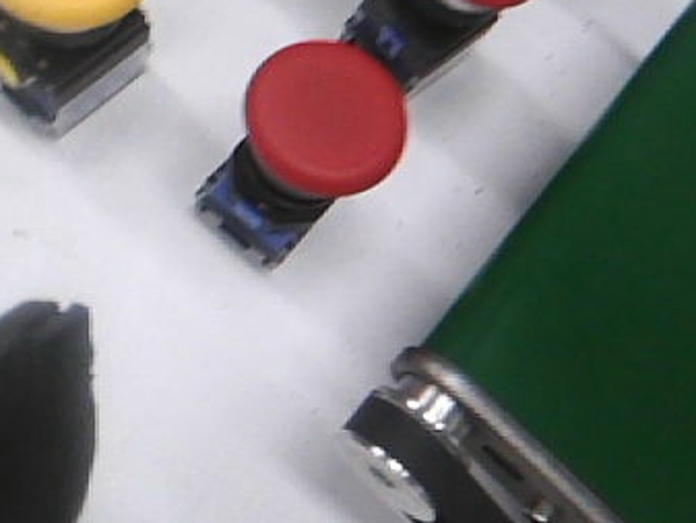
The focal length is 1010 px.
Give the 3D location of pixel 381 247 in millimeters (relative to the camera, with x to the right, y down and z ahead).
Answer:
(10, -4, 304)

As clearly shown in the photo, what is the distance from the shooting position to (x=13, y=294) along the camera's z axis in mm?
275

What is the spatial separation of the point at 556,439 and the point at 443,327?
0.115 feet

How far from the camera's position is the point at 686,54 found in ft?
0.88

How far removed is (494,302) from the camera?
23.6 cm

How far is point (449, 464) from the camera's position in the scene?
22.3 cm

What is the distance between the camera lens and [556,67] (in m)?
0.34

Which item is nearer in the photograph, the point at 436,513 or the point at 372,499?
the point at 436,513

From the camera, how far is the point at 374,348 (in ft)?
0.97

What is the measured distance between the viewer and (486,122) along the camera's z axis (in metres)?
0.32

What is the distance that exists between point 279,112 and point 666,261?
0.10 m

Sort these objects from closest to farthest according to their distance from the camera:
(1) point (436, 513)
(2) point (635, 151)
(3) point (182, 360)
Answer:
(1) point (436, 513) < (2) point (635, 151) < (3) point (182, 360)

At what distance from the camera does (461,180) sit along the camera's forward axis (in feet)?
1.03

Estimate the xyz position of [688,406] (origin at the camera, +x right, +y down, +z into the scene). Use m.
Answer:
(0.081, 0.034, 0.241)

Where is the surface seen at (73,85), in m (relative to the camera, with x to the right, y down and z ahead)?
(-0.069, -0.044, 0.259)

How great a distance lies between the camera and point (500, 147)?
0.32m

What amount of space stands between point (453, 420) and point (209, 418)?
0.08 metres

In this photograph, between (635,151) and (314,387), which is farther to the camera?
(314,387)

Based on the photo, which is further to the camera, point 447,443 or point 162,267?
point 162,267

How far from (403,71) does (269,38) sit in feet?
0.15

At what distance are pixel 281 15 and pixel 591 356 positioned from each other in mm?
147

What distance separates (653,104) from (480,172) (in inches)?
2.78

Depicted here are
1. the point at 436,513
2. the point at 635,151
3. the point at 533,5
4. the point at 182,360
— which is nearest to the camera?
the point at 436,513
